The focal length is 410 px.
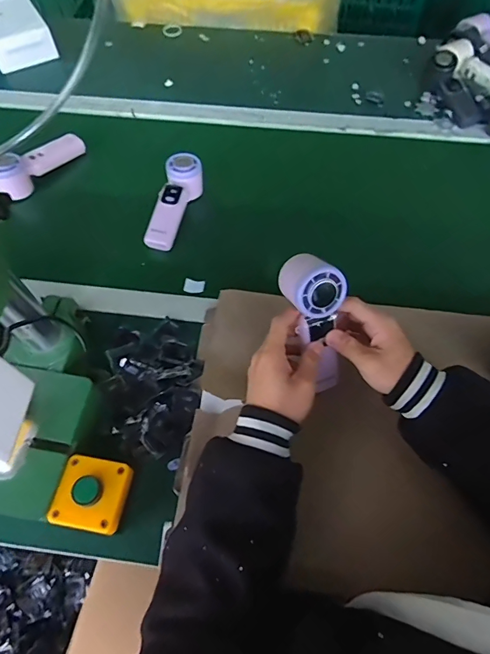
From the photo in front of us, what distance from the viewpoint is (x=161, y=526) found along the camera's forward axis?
0.457m

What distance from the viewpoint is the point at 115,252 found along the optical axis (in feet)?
2.212

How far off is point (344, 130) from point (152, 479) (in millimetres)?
688

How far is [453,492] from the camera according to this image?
45.7cm

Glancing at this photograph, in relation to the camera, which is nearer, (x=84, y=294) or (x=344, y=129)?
(x=84, y=294)

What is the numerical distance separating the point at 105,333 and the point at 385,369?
1.197 feet

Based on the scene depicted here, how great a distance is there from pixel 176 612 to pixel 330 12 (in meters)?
1.165

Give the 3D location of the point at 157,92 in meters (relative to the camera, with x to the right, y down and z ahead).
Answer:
(-0.177, -0.474, 0.827)

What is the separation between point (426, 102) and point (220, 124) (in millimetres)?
405

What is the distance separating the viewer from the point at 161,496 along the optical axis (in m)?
0.469

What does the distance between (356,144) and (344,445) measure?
57.0 centimetres

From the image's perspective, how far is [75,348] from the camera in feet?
1.634

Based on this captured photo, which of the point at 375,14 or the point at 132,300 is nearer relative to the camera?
the point at 132,300

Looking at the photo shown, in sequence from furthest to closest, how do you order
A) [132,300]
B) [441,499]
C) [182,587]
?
[132,300]
[441,499]
[182,587]

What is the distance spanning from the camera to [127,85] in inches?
32.37

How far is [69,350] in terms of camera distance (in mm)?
494

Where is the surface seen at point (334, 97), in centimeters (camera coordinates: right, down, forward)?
(20.1, -51.8, 92.2)

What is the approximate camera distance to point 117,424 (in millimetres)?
486

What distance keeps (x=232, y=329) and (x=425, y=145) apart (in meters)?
0.565

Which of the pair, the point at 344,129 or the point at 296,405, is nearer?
the point at 296,405

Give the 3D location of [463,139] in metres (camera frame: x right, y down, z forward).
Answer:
(0.416, -0.357, 0.777)

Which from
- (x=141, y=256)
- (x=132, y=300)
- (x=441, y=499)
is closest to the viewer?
(x=441, y=499)

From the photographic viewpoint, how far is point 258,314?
1.777ft
